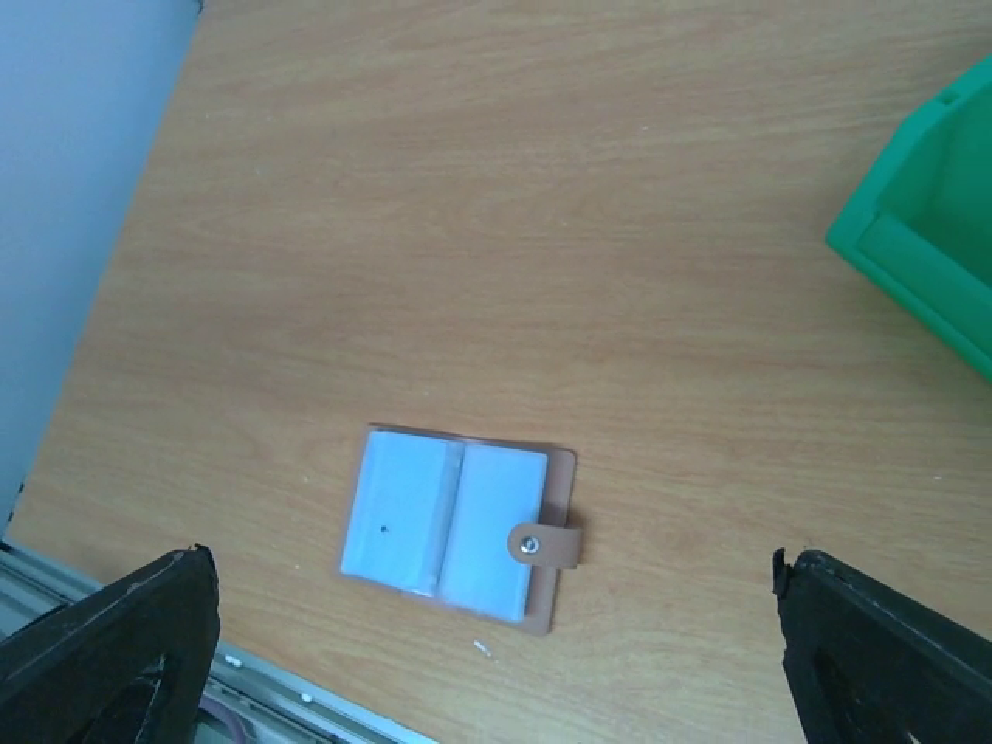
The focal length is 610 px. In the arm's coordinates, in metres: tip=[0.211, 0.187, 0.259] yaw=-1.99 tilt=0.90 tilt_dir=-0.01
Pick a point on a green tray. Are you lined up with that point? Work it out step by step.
Green tray: pixel (946, 186)
Spot straight below the gripper: (716, 588)
Offset right in the picture ≈ 0.131 m
Offset up in the picture ≈ 0.184 m
Picture right, in the arm's axes = (cos(yaw), sin(yaw)) = (cos(-1.99), sin(-1.99)) = (-0.407, -0.913)
Picture up, in the arm's axes = (-sin(yaw), cos(yaw)) = (0.913, -0.407)
Move = offset right × picture right + offset up × picture up = 0.131 × (-0.407, -0.913) + 0.184 × (0.913, -0.407) = (0.115, -0.194) m
New position = tip + move = (0.211, 0.187) + (0.115, -0.194) = (0.326, -0.007) m
Distance to move = √(0.115² + (-0.194)²) = 0.226 m
Lined up (within 0.02 m)? 0.226 ≥ 0.02, so no
